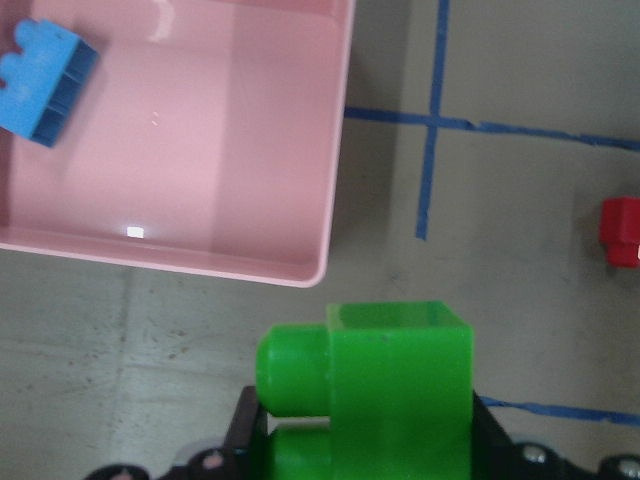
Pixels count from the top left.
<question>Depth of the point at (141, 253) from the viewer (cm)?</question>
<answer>about 35.7 cm</answer>
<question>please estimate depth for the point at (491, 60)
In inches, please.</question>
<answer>about 16.3 in</answer>
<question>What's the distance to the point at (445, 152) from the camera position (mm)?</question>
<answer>about 411 mm</answer>
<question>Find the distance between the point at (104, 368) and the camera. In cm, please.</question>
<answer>about 40.7 cm</answer>
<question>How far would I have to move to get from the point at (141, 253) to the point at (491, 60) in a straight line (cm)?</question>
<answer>about 34.0 cm</answer>
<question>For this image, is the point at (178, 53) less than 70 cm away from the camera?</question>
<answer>yep</answer>
